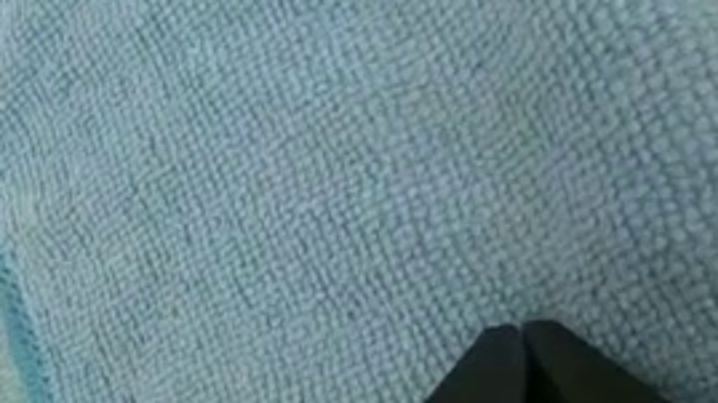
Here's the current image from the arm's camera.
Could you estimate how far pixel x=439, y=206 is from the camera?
about 10.7cm
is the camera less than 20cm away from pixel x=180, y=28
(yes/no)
yes
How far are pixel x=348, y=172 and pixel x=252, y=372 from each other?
about 3.1cm
